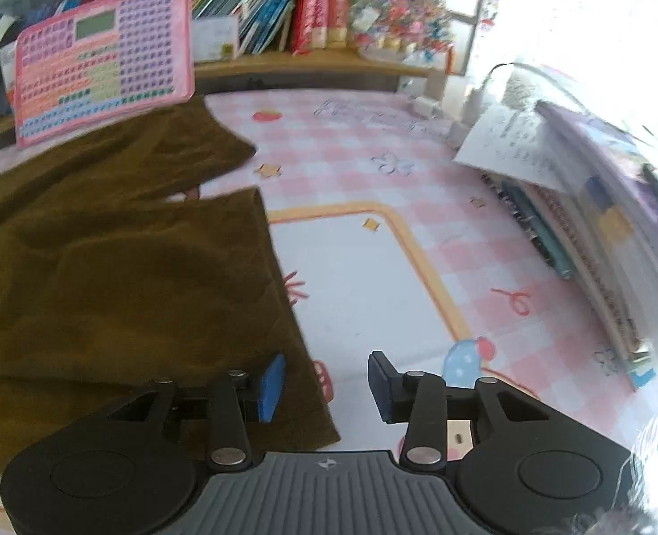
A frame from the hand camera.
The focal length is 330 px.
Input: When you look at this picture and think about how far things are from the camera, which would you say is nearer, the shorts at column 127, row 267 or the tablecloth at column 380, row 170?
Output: The shorts, it seems.
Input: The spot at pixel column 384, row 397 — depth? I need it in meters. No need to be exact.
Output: Roughly 0.10 m.
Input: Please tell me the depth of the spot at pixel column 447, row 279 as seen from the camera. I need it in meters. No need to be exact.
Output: Depth: 0.23 m.
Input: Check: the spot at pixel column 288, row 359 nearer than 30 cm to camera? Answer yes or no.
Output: Yes
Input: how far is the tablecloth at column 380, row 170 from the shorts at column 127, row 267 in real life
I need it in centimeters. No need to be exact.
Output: Roughly 24 cm in a straight line.
